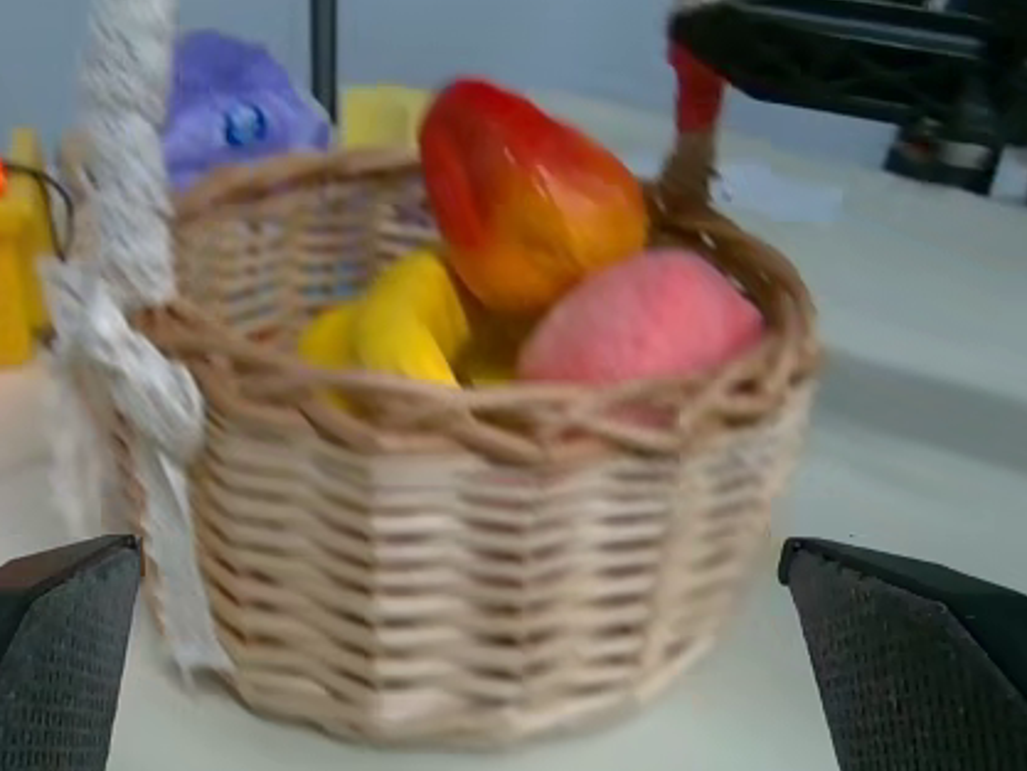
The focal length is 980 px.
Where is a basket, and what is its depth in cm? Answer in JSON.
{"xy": [493, 565], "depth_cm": 22.0}
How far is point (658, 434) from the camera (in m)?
0.20
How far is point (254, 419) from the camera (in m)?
0.20
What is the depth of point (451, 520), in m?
0.21
